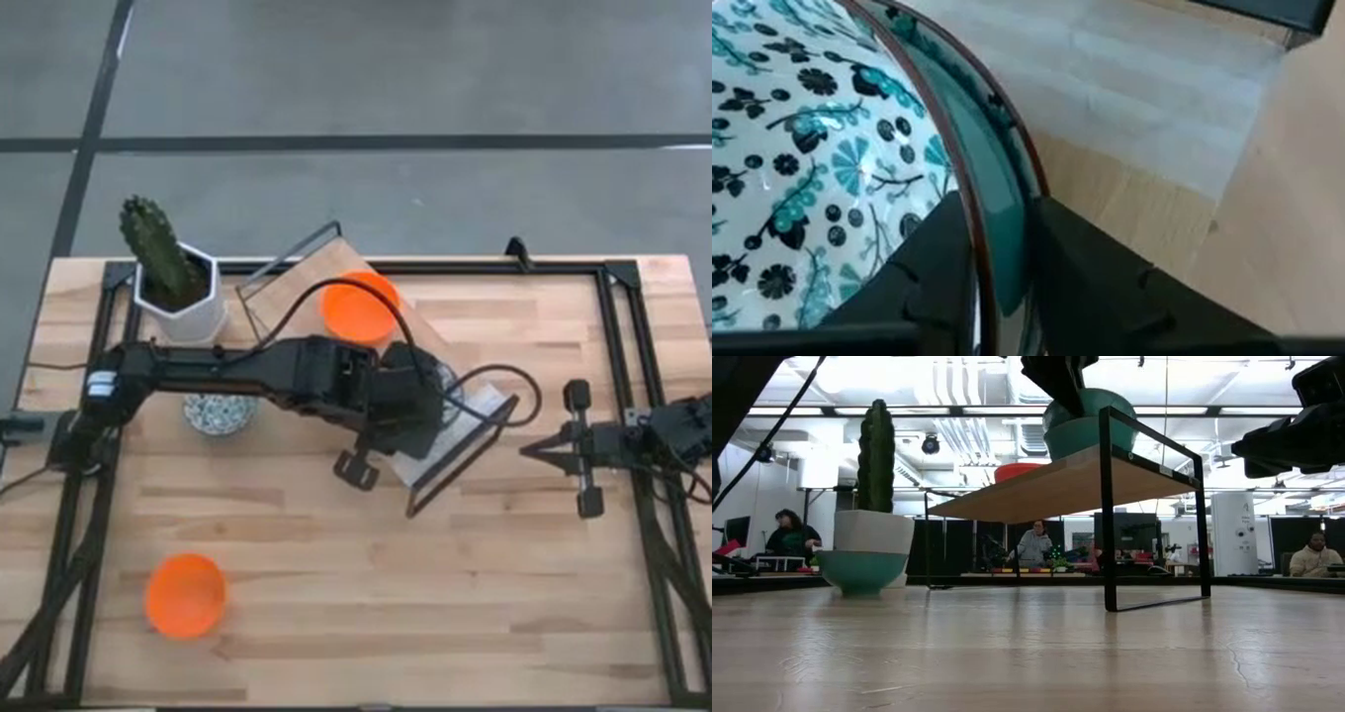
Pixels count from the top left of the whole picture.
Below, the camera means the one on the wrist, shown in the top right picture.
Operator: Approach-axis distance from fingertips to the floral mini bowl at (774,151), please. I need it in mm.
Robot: 51 millimetres
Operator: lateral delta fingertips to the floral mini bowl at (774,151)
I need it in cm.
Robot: Left by 6.4 centimetres
